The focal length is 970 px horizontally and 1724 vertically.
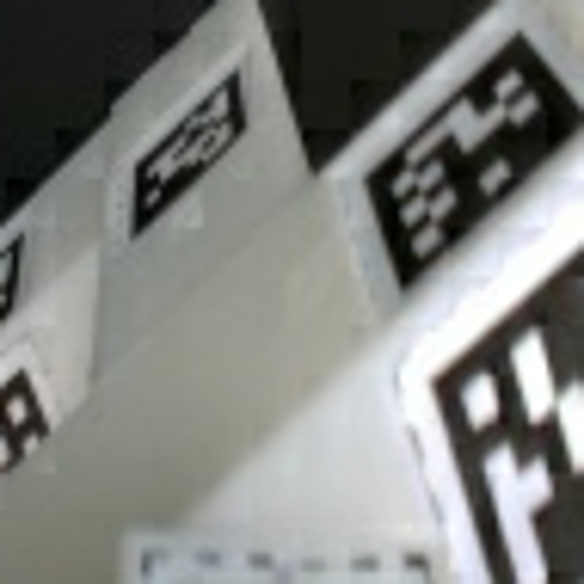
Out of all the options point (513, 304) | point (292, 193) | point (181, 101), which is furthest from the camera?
point (181, 101)

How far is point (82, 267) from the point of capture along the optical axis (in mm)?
160

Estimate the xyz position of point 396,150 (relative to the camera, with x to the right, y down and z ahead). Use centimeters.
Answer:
(1.2, -0.9, 11.0)

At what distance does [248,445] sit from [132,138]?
0.271 feet

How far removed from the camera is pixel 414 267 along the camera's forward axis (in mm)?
96

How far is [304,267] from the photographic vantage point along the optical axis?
107 mm

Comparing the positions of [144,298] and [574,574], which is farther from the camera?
[144,298]

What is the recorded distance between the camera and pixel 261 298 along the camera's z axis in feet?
0.359

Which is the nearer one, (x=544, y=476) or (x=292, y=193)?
(x=544, y=476)

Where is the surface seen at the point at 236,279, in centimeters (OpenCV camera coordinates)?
(-0.7, -0.1, 11.5)

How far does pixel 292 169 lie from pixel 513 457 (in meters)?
0.043

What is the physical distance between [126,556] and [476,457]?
34mm

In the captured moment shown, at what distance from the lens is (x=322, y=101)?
0.191 meters

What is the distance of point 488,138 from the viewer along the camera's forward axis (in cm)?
10.1

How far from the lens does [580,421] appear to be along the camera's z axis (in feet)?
0.312

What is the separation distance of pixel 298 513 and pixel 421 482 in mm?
12

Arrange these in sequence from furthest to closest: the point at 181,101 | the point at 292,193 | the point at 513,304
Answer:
the point at 181,101 → the point at 292,193 → the point at 513,304

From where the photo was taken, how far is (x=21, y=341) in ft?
0.529

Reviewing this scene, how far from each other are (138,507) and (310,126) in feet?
0.325

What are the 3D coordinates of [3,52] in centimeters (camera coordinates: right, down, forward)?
(-5.5, -2.6, 18.1)

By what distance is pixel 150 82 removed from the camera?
182 mm

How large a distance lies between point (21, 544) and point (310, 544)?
0.040m

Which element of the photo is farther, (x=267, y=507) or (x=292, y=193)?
(x=292, y=193)
